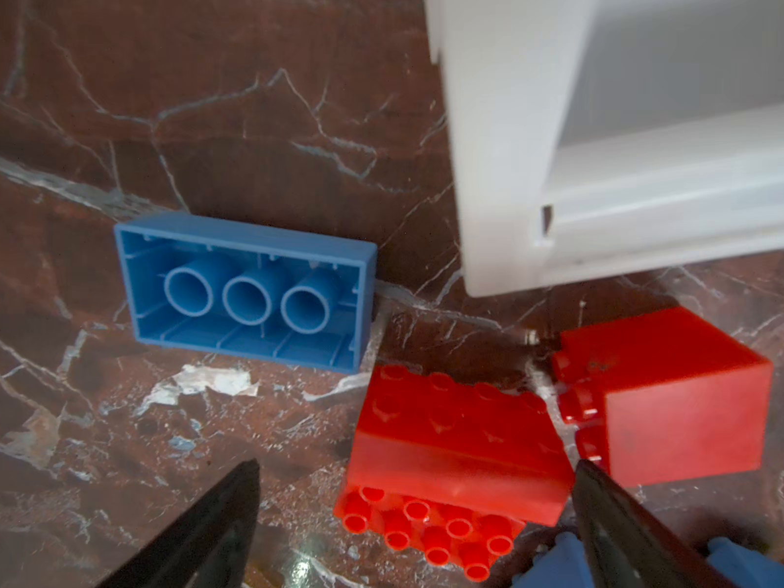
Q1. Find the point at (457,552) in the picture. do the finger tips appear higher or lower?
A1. In the picture, the finger tips appear higher than the point at (457,552).

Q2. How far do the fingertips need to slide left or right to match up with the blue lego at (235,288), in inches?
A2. I'd say 2 in to the left.

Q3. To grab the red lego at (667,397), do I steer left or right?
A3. Right.

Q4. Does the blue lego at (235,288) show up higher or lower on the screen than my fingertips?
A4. The blue lego at (235,288) is higher in the photo.

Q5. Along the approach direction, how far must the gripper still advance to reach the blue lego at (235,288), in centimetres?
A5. The blue lego at (235,288): 2 cm.

